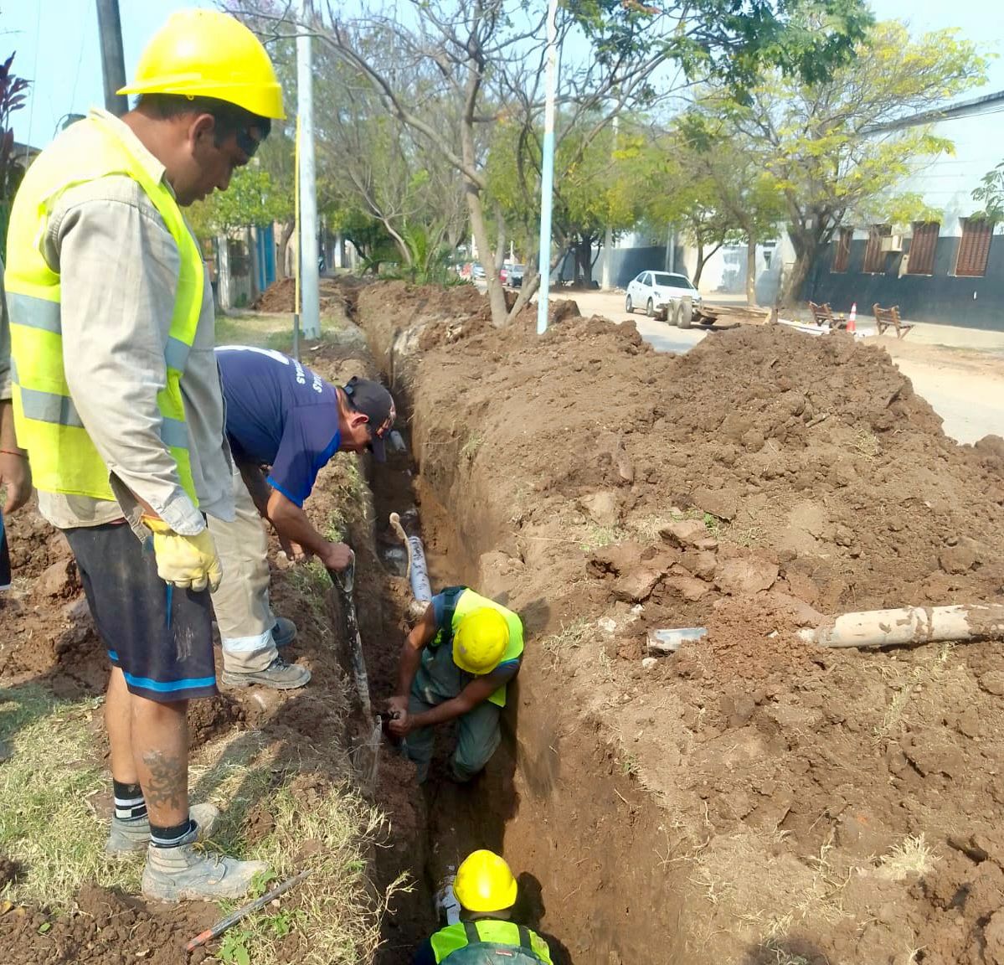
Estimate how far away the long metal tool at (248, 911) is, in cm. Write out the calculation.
Opposite edges: (185, 950), (311, 871)
Actual size across the view ≈ 41.7 cm
Size in the image = sqrt((311 - 185)^2 + (950 - 871)^2) = 149 px
Focal length ≈ 780 px
Distance = focal length * actual size / size in the image = 780 * 41.7 / 149 = 218.3 cm
